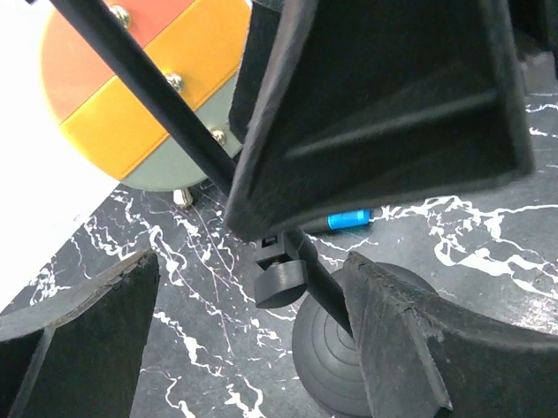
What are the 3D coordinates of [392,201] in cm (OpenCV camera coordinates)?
(3.0, -0.2, 10.3)

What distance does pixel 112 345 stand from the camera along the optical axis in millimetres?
98

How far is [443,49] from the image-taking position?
0.081 m

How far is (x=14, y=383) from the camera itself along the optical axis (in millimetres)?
58

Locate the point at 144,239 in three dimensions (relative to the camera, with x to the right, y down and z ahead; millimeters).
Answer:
(-173, 39, 481)

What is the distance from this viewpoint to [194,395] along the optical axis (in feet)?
1.028

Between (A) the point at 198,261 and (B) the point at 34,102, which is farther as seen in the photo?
(B) the point at 34,102

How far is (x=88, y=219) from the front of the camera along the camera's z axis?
0.590 m

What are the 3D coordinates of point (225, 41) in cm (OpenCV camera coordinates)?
(-5.5, -17.2, 39.1)

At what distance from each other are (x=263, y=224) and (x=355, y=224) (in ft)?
0.766

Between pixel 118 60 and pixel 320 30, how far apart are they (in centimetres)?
6.5

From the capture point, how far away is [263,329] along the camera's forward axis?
320 millimetres

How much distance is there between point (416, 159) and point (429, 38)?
0.097 feet

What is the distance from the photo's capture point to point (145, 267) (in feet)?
0.422

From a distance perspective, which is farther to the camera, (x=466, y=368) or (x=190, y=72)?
(x=190, y=72)

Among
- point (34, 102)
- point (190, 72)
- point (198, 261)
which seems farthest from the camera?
point (34, 102)

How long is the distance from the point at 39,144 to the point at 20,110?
5.2 centimetres

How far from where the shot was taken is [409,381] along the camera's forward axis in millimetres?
87

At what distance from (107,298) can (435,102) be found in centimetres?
9.1

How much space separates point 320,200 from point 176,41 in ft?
1.058

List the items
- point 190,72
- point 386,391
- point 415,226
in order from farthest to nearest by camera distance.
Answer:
1. point 190,72
2. point 415,226
3. point 386,391

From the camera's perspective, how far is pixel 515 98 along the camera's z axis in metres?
0.075

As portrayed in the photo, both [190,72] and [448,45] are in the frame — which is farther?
[190,72]
